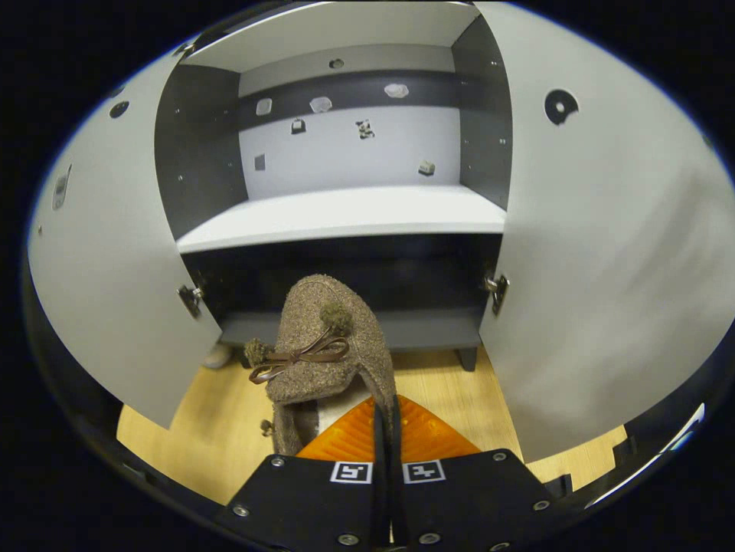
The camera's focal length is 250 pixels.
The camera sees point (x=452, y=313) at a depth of 16.4 inches.
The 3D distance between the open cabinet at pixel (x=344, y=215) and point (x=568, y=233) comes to 10.4 inches.
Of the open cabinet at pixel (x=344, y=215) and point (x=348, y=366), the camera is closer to point (x=348, y=366).
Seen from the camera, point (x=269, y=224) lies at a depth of 12.7 inches.
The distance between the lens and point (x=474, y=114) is 12.6 inches.
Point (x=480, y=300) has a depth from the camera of 16.7 inches.
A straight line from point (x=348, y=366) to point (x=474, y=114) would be 18.8 inches long.
